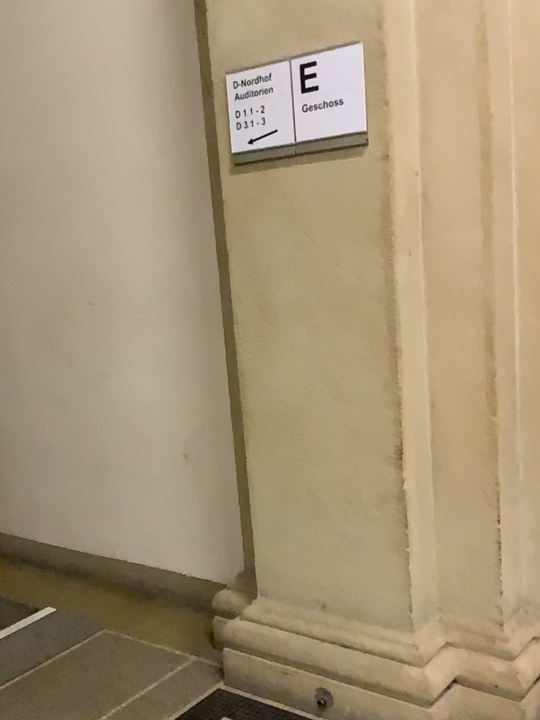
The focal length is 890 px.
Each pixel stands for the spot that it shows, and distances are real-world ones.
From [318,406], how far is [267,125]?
0.77m

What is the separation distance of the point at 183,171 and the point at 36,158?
753mm

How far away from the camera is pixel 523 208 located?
7.58 ft

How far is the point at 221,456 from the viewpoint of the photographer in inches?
125

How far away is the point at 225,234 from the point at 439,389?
0.75 metres

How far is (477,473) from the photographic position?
2401 millimetres

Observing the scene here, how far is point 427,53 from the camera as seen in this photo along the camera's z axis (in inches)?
89.8

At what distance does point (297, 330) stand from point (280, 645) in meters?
0.94

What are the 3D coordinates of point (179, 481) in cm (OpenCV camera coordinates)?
(-34, 46, 332)

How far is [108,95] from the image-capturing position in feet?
10.4

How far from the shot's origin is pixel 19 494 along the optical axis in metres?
3.93

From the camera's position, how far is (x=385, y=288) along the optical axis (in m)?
2.32

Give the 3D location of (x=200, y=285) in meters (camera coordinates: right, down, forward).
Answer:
(-0.24, -0.26, 3.12)

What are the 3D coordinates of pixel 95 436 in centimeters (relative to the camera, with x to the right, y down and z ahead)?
(-70, 31, 355)

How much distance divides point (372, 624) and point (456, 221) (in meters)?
1.13

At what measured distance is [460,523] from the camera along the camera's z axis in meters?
2.45

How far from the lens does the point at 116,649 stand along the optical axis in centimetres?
305
